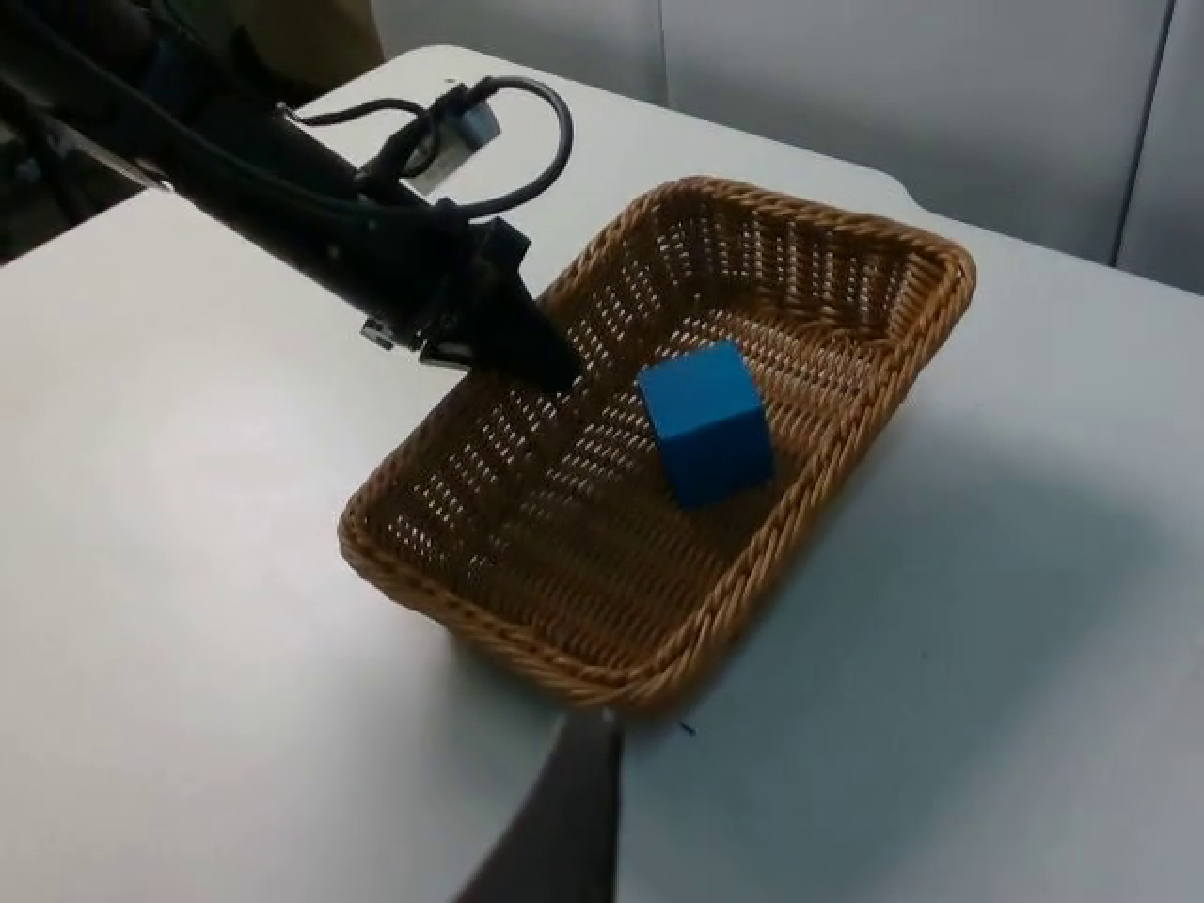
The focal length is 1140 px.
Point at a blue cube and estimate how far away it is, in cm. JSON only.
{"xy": [706, 424], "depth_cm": 54.3}
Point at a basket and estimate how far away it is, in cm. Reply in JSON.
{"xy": [621, 680], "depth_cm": 44.2}
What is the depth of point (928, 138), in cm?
84.8
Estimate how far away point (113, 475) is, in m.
0.654
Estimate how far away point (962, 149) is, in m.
0.833
